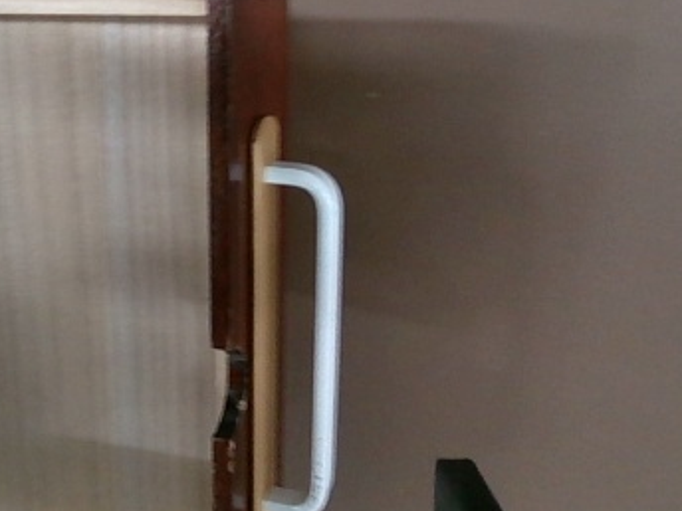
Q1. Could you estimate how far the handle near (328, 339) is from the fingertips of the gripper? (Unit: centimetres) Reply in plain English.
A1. It measures 19.0 cm.

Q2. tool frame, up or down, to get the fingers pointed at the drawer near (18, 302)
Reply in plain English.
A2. In gripper coordinates, pointing straight at the drawer near (18, 302) requires the gripper to move down.

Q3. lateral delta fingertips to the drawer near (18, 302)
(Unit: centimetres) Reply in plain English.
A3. For the drawer near (18, 302): 11.6 cm to the left.

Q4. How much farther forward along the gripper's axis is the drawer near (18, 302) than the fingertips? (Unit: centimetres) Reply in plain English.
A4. The drawer near (18, 302): 24.5 cm.

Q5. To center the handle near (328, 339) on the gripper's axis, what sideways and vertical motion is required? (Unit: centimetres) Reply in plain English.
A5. The sideways and vertical offset from the gripper's axis to the handle near (328, 339) is 4.4 cm to the right and 4.5 cm down.

